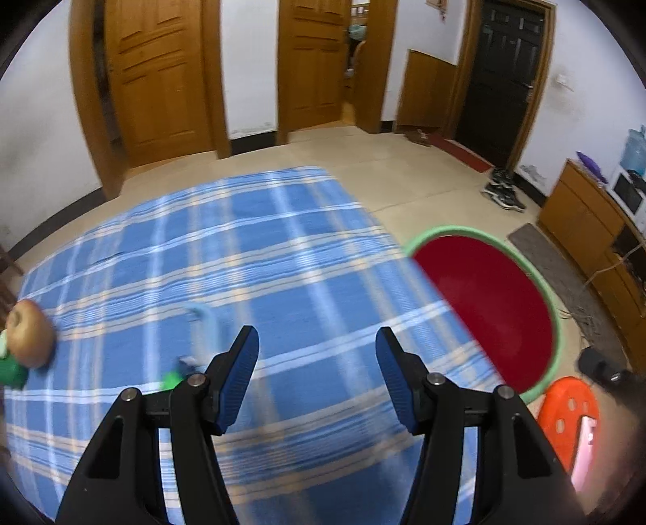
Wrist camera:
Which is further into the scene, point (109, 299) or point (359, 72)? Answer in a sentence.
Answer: Point (359, 72) sits farther back.
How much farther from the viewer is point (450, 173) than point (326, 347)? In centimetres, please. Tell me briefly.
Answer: About 144.6 cm further away.
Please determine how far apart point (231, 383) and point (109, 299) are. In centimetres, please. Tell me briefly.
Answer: approx 20.8 cm
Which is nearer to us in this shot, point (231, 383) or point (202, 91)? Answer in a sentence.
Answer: I'd say point (231, 383).
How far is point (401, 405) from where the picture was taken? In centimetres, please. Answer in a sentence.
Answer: I'd estimate 7.4 cm.
